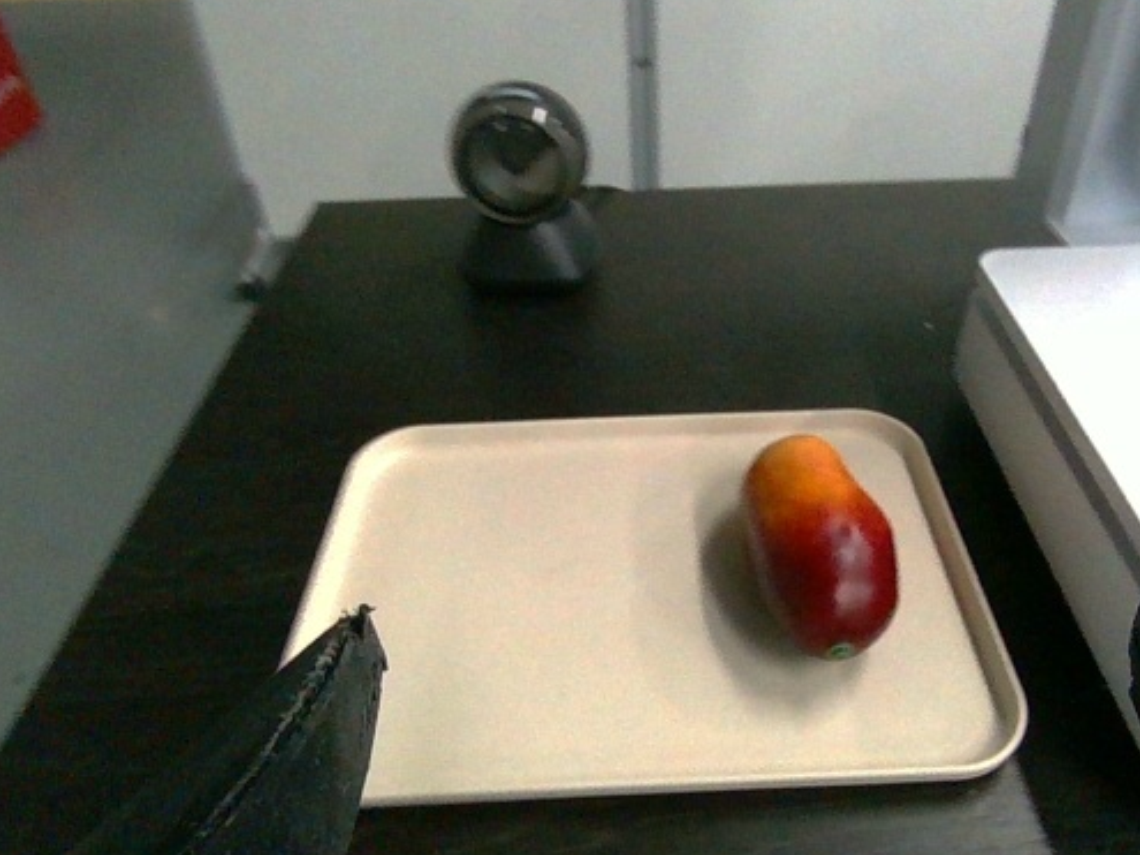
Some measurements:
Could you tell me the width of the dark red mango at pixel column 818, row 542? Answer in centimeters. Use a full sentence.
The dark red mango at pixel column 818, row 542 is roughly 5.8 centimeters across.
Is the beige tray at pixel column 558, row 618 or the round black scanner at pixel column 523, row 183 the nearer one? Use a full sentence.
The nearer to the camera, of the beige tray at pixel column 558, row 618 and the round black scanner at pixel column 523, row 183, is the beige tray.
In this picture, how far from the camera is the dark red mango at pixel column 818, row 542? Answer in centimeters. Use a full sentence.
The z-distance from the camera to the dark red mango at pixel column 818, row 542 is 37.6 centimeters.
